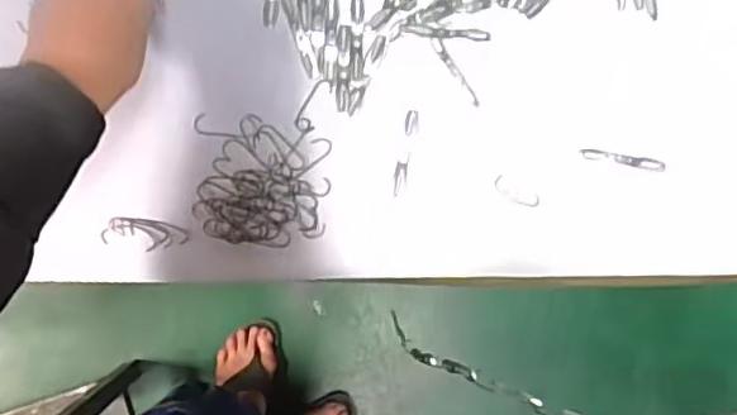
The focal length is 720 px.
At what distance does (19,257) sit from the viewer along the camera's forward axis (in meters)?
0.351

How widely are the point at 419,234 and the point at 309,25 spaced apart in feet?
0.574

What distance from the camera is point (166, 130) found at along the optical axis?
0.516m

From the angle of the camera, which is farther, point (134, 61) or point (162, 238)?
point (162, 238)

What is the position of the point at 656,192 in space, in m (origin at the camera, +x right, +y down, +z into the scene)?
(0.222, -0.011, 0.557)

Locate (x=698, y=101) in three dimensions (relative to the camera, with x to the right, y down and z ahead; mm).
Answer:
(259, -83, 568)

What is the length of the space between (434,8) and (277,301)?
0.825m

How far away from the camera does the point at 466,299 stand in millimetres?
1245

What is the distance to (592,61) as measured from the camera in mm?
558

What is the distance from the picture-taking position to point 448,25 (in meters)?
0.547

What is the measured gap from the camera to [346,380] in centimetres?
130.2

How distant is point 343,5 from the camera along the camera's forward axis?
1.771ft

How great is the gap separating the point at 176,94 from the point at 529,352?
88.8cm

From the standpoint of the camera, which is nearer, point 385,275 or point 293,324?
point 385,275

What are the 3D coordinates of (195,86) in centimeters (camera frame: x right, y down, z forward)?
(-12.5, -8.7, 52.3)

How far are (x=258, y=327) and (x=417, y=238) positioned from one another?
777 mm

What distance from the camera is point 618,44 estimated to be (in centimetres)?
56.2

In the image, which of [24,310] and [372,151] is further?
[24,310]

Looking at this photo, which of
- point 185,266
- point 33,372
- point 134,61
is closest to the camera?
point 134,61

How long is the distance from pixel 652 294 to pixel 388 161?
1.031 m

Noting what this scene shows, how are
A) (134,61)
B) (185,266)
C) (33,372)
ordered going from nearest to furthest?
1. (134,61)
2. (185,266)
3. (33,372)

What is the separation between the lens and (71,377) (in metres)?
1.235

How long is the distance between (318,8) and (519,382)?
87.0 cm
